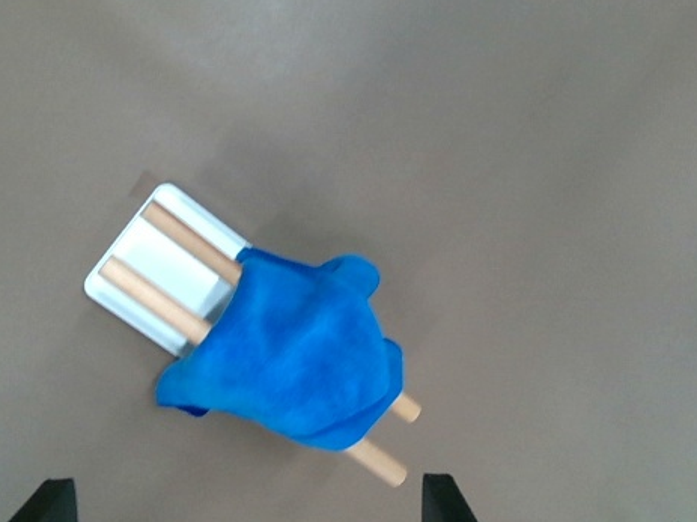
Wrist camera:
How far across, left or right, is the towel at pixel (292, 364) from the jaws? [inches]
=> Relative to the jaws, the side-to-side position of the towel at pixel (292, 364) is 0.5 inches to the right.
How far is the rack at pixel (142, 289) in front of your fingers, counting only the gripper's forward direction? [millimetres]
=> To be level with the rack at pixel (142, 289), the gripper must still advance 166 millimetres.
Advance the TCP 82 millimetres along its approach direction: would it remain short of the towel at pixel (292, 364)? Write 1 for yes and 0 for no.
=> 1
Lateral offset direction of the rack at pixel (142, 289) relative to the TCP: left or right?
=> To reach the rack at pixel (142, 289), the hand has to go left.
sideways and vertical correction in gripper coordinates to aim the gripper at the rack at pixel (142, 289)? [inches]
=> Aligning the claw with the rack at pixel (142, 289) in the gripper's frame takes 2.8 inches to the left and 1.4 inches up.
